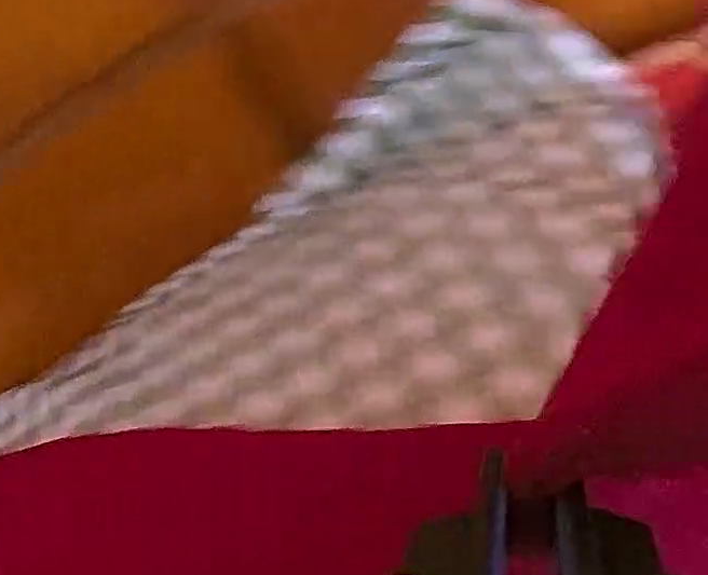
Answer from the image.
Weighing the surface at 397,74 against the surface at 299,469 for camera distance, the nearer is the surface at 299,469.
The camera sees the surface at 248,356 at a depth of 355 millimetres.
The range from the camera to the surface at 268,511 is 267 millimetres.
The estimated depth of the surface at 174,74 from the camera is 415 millimetres.
From where the picture was taken, the surface at 403,119 is about 431 millimetres away.
A string stretched from the surface at 321,221 to the surface at 403,119 would measure 92 millimetres.
The Euclidean distance from the surface at 268,511 to the surface at 174,74 measures 285 millimetres.
The estimated distance from the surface at 299,469 to the surface at 397,74 is 265 millimetres.
